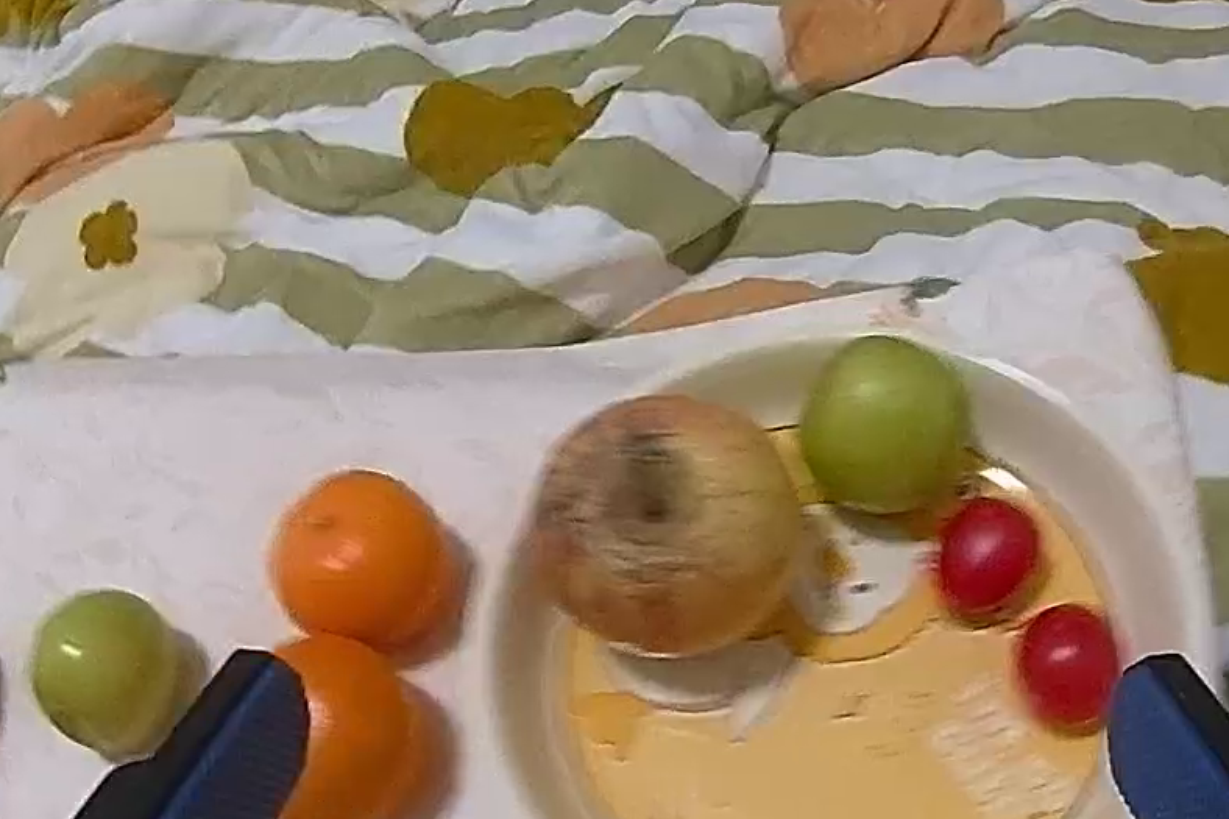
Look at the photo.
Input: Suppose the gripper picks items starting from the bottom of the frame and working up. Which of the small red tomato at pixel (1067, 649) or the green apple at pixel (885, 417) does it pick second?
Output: the green apple
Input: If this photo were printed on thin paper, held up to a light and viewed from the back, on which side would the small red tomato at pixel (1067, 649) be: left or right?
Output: left
